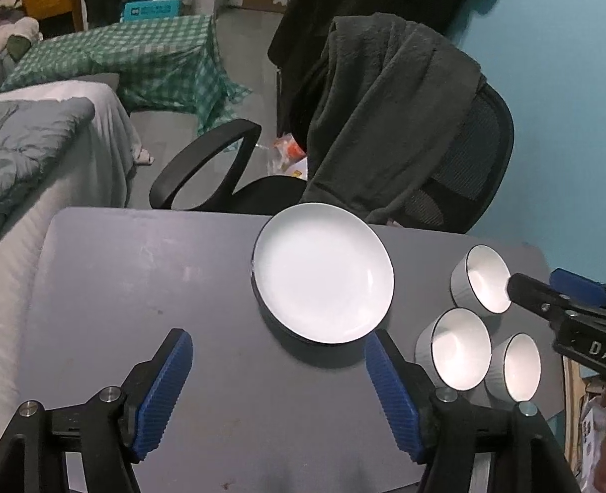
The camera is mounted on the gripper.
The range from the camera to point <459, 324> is 368 millimetres.
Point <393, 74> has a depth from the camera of 450 millimetres.
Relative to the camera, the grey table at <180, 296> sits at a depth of 323 millimetres.
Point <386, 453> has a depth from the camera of 298 millimetres.
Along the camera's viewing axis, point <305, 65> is 980 millimetres out.
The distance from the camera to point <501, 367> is 333 millimetres.
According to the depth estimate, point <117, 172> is 938 millimetres from the camera.
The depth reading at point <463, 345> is 371 millimetres.
